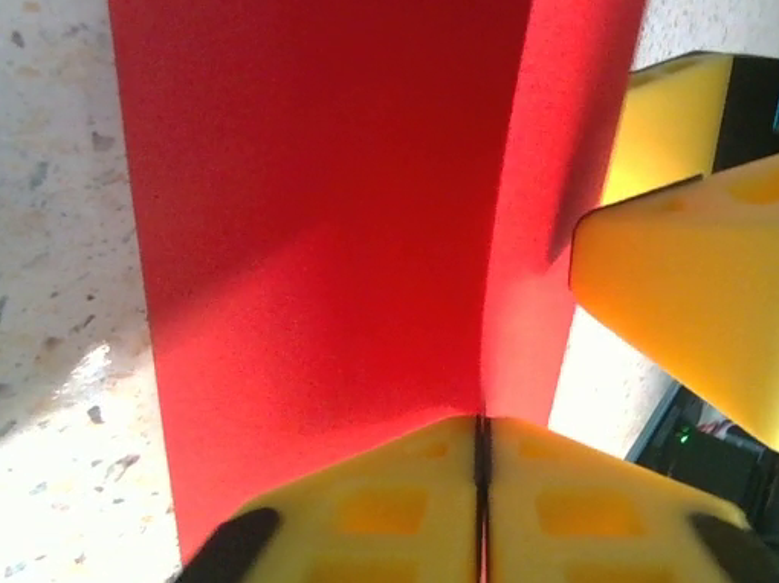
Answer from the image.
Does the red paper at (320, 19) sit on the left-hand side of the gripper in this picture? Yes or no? yes
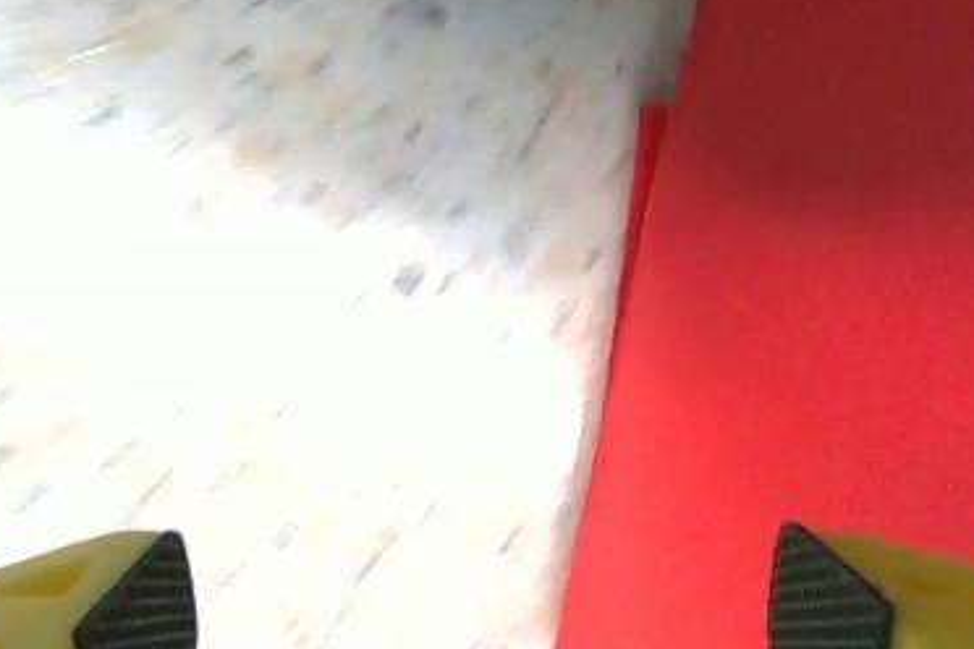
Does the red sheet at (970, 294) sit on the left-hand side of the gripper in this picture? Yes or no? no
